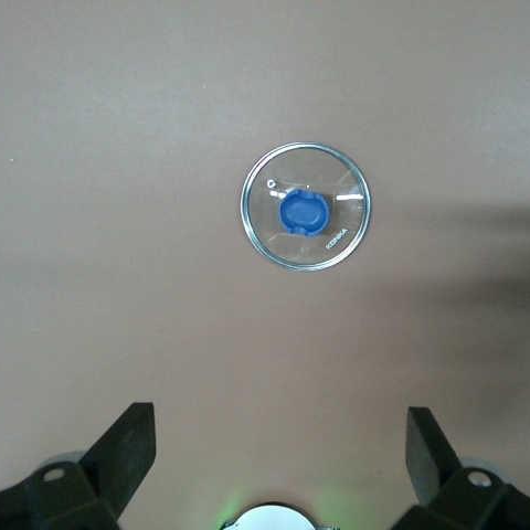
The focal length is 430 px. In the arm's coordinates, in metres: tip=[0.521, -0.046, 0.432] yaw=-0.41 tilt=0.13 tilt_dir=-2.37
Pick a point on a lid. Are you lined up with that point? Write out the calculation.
Lid: pixel (306, 201)
Going straight down, the gripper lands at: (316, 248)
Gap right in the image ≈ -0.010 m
Gap up in the image ≈ 0.068 m
Image right, in the arm's axes = (cos(yaw), sin(yaw)) = (cos(-0.41), sin(-0.41)) = (0.917, -0.399)
Image up, in the arm's axes = (-sin(yaw), cos(yaw)) = (0.399, 0.917)
Move = gap right * image right + gap up * image up = -0.010 * (0.917, -0.399) + 0.068 * (0.399, 0.917) = (0.018, 0.066) m
Goal = tip + move = (0.521, -0.046) + (0.018, 0.066) = (0.539, 0.020) m
Length of the move = sqrt(0.018^2 + 0.066^2) = 0.068 m
Lined up (within 0.02 m)? 0.068 >= 0.02, so no
